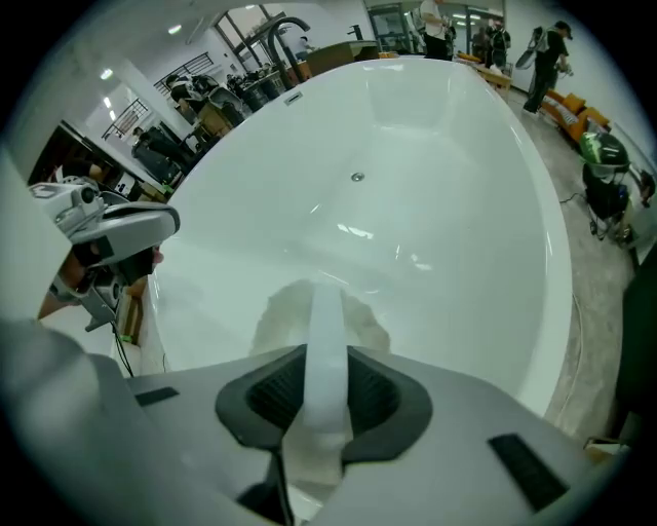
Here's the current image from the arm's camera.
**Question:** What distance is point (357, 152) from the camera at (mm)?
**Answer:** 755

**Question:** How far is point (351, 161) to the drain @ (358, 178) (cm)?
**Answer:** 15.1

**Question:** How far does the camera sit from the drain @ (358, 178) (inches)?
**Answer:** 27.1

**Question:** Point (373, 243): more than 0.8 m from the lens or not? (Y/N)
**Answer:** N.

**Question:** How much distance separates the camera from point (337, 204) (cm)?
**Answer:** 66.6

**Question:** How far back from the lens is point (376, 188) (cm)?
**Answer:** 63.3

